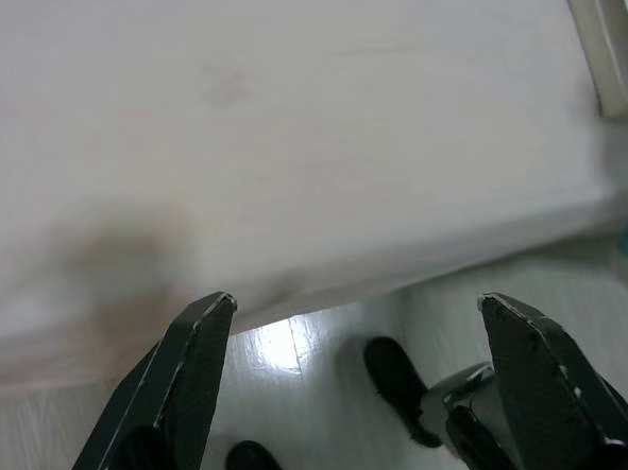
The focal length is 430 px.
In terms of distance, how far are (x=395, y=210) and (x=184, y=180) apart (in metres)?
0.113

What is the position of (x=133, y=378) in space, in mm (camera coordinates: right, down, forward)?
(-31, 24, 74)

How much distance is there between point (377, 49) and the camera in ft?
0.822

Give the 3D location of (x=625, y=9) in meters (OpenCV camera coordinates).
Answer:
(0.219, -0.159, 0.298)

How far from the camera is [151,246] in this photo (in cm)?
20.3

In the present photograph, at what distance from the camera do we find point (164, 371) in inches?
2.92

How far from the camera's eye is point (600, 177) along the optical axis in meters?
0.280

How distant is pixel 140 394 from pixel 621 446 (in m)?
0.074

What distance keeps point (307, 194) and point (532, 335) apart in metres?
0.154

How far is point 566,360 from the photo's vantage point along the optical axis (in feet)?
0.248

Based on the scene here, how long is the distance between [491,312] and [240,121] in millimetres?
163

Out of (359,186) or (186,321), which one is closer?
(186,321)

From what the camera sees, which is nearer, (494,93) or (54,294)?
(54,294)

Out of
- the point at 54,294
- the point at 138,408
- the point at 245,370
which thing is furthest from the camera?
the point at 245,370

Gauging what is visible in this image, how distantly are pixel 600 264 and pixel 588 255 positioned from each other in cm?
3.4

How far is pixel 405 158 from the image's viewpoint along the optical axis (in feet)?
0.796

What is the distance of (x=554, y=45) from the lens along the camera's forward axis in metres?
0.289

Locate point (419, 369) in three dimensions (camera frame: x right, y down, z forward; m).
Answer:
(0.172, 0.221, 0.703)

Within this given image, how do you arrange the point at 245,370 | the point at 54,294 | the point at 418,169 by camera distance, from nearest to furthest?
the point at 54,294, the point at 418,169, the point at 245,370

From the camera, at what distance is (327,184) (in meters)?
0.229

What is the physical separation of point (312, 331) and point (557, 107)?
0.485m

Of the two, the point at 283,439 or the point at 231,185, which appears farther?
the point at 283,439

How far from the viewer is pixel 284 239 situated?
0.222 meters
